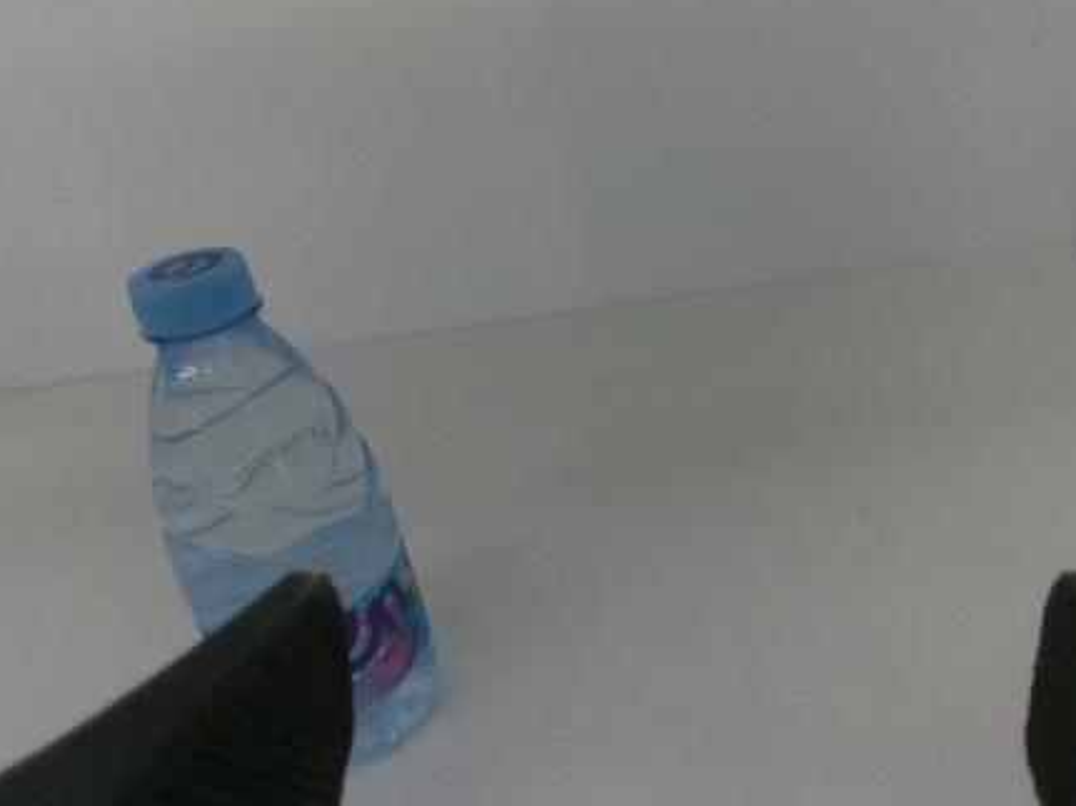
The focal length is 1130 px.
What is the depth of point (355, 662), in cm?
33.7
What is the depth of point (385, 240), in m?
0.624
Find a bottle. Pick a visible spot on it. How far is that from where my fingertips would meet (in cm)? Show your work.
Where the fingertips would meet: at (685, 668), depth ≈ 11.9 cm
Bottle: at (273, 505), depth ≈ 31.6 cm
Forward = object depth - fingertip depth = 31.6 - 11.9 = 19.7 cm
Right of the fingertips ≈ -10.3 cm
Down from the fingertips ≈ 0.8 cm
Straight-line distance = √(forward² + right² + down²) = √(19.7² + (-10.3)² + 0.8²) = 22.2 cm
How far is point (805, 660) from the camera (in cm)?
36.6
